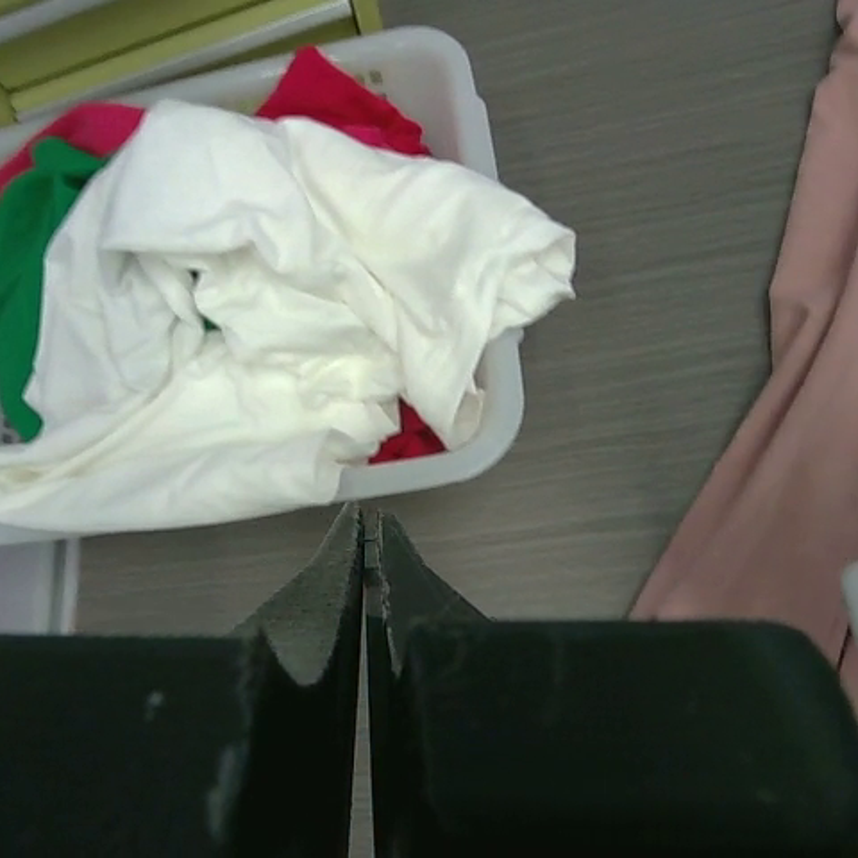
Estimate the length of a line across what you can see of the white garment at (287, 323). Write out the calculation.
Actual span ≈ 19.4 cm
Opposite edges: (202, 522), (364, 146)
Apparent span = √((364 − 202)² + (522 − 146)²) = 409 px
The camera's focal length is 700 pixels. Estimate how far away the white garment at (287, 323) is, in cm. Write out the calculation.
Distance from the camera = focal length × actual span ÷ apparent span = 700 × 19.4 ÷ 409 = 33.2 cm
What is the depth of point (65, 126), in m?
0.410
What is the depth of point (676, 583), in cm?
36.2
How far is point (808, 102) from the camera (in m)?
0.440
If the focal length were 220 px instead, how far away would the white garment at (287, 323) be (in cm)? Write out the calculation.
Distance from the camera = focal length × actual span ÷ apparent span = 220 × 19.4 ÷ 409 = 10.4 cm
